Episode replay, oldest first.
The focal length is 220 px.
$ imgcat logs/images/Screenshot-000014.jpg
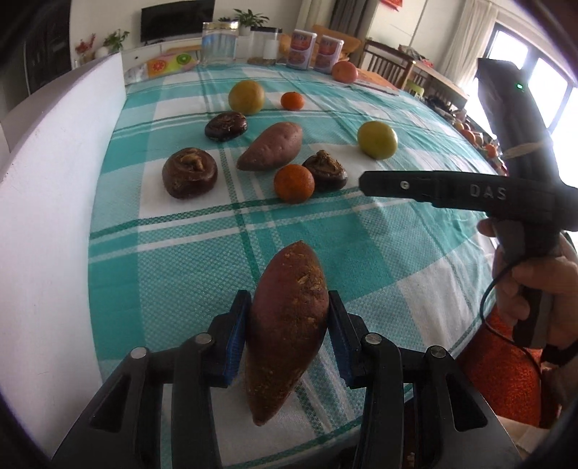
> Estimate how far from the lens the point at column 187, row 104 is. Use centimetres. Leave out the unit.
26.2
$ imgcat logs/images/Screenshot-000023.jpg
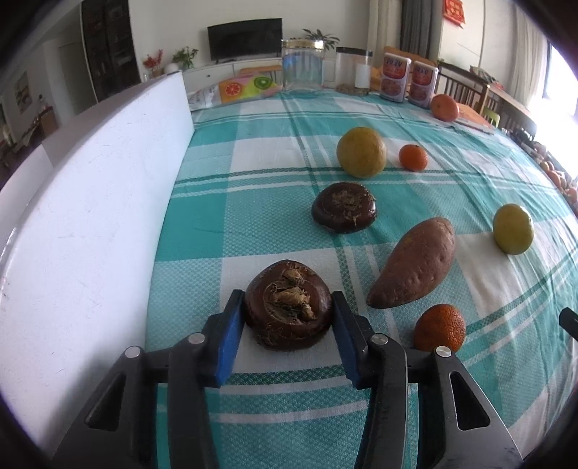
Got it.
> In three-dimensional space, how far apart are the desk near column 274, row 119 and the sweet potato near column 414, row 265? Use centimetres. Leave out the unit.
28.5
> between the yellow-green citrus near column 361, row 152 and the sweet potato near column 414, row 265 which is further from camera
yellow-green citrus
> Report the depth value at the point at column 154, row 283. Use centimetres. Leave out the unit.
13.5
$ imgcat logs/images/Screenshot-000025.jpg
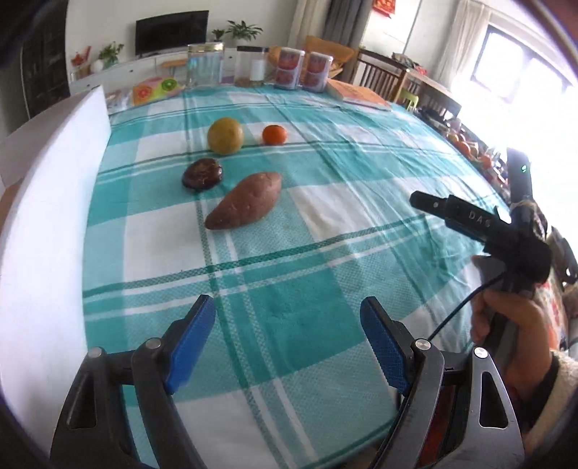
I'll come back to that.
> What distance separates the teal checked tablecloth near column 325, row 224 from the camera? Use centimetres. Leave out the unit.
22.4
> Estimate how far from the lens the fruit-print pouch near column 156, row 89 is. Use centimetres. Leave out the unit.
34.7
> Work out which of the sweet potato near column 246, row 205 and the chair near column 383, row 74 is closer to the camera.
sweet potato
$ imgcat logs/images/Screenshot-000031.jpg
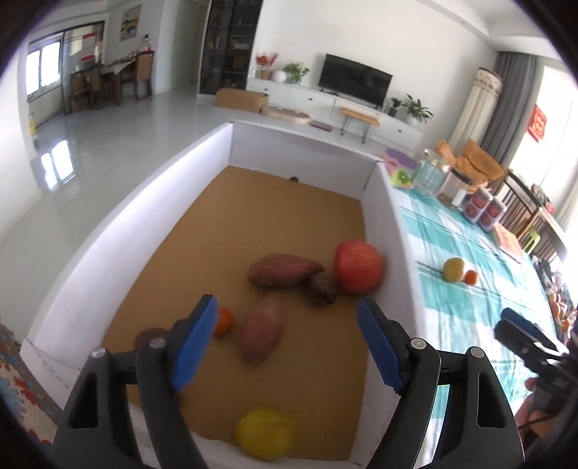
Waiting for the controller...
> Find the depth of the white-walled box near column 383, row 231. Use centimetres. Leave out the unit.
28.7
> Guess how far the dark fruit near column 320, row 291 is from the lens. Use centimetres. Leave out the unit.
24.3
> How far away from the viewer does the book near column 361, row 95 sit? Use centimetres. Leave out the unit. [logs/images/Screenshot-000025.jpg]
55.0
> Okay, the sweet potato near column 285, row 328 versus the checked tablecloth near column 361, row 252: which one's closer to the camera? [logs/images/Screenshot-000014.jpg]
sweet potato
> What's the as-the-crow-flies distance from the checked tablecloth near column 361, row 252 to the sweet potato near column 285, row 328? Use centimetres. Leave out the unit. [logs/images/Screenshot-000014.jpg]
10.0
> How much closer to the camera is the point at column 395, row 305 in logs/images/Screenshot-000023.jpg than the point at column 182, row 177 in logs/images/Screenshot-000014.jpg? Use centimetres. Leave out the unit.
4.9
